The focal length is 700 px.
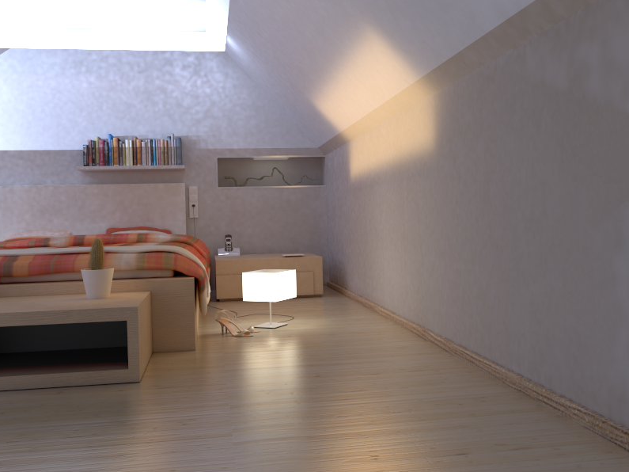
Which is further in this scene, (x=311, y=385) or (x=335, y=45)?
(x=335, y=45)

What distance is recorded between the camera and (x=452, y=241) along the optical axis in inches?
127

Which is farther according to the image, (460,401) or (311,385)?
(311,385)

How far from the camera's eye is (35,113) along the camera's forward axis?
626 centimetres

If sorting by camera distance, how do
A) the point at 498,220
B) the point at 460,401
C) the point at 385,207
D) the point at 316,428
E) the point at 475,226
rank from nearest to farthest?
the point at 316,428
the point at 460,401
the point at 498,220
the point at 475,226
the point at 385,207

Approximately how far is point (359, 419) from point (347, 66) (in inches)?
96.5

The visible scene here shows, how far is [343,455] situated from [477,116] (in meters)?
1.58

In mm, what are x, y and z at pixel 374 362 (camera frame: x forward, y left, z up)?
(3091, -265, -556)

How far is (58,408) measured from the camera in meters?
2.49

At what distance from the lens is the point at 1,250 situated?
3.86m

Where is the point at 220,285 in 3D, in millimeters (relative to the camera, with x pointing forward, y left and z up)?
(5589, 745, -392)

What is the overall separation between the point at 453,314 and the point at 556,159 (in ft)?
3.88

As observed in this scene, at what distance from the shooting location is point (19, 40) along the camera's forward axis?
623 cm

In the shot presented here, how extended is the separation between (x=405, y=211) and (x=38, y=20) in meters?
3.88

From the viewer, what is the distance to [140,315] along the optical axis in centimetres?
294

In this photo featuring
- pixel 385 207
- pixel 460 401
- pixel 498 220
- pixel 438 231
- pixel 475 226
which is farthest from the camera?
pixel 385 207

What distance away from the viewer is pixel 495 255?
2736 millimetres

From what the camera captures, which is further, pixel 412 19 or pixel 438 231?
pixel 438 231

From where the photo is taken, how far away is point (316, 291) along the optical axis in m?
5.71

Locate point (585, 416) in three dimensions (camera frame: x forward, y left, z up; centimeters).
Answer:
(207, -80, -53)

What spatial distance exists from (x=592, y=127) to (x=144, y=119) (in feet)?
16.5

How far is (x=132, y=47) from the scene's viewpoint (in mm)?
6372

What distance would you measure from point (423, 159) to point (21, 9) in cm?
384
